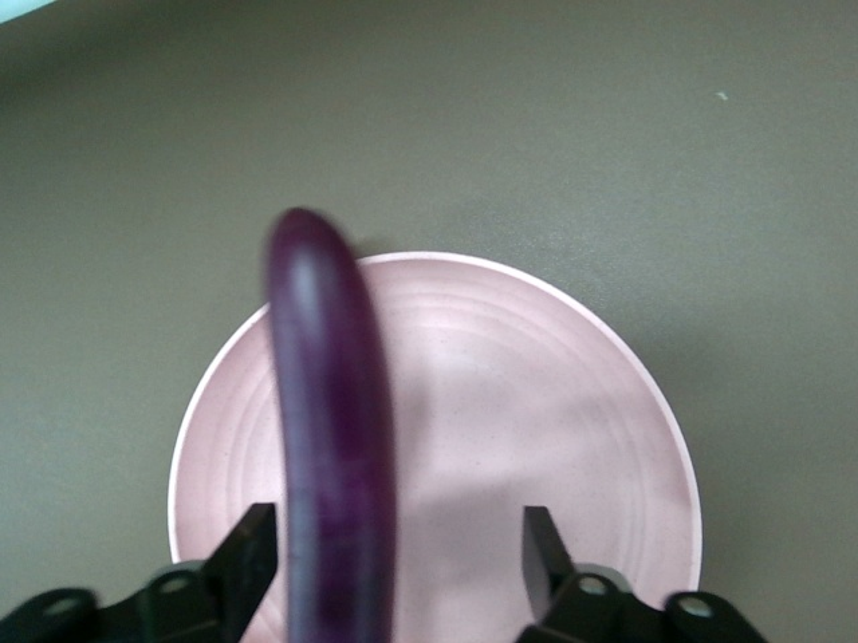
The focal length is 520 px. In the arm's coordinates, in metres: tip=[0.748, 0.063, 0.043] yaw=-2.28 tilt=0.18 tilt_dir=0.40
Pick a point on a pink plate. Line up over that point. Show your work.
Pink plate: pixel (526, 405)
Where the gripper would land: (424, 483)
Error right in the picture ~ 0.041 m
Error up in the picture ~ 0.031 m
Picture right, in the arm's axes = (cos(yaw), sin(yaw)) = (cos(-2.28), sin(-2.28)) = (-0.651, -0.759)
Picture up, in the arm's axes = (-sin(yaw), cos(yaw)) = (0.759, -0.651)
Move = error right * picture right + error up * picture up = 0.041 * (-0.651, -0.759) + 0.031 * (0.759, -0.651) = (-0.003, -0.051) m
Goal = tip + move = (0.748, 0.063) + (-0.003, -0.051) = (0.745, 0.012) m
Length of the move = sqrt((-0.003)**2 + (-0.051)**2) = 0.051 m
Lined up to begin with (within 0.02 m)? 0.051 >= 0.02, so no
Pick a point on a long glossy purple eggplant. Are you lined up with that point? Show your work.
Long glossy purple eggplant: pixel (329, 355)
Where the gripper would land: (424, 483)
Error right in the picture ~ -0.023 m
Error up in the picture ~ 0.053 m
Picture right, in the arm's axes = (cos(yaw), sin(yaw)) = (cos(-2.28), sin(-2.28)) = (-0.651, -0.759)
Picture up, in the arm's axes = (-sin(yaw), cos(yaw)) = (0.759, -0.651)
Move = error right * picture right + error up * picture up = -0.023 * (-0.651, -0.759) + 0.053 * (0.759, -0.651) = (0.055, -0.017) m
Goal = tip + move = (0.748, 0.063) + (0.055, -0.017) = (0.803, 0.046) m
Length of the move = sqrt(0.055**2 + (-0.017)**2) = 0.058 m
Lined up (within 0.02 m)? 0.058 >= 0.02, so no
